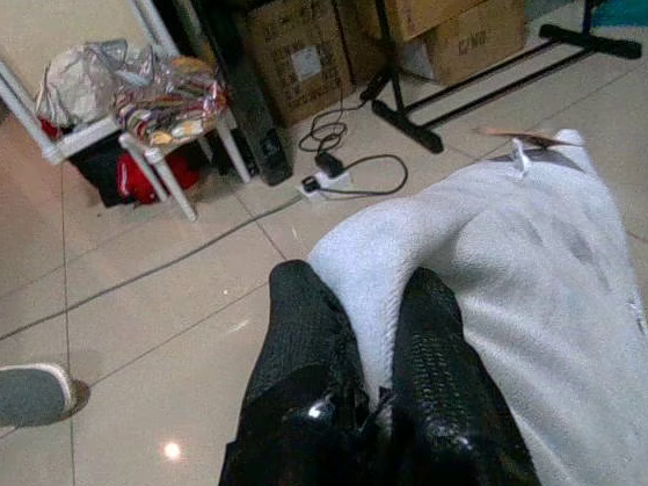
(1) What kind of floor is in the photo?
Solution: A light tiled floor.
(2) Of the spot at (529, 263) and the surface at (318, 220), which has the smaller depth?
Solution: the spot at (529, 263)
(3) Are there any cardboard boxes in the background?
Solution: Yes, there are brown cardboard boxes at the back.
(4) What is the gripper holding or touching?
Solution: It is gripping a piece of whitish cloth between its two black fingers.
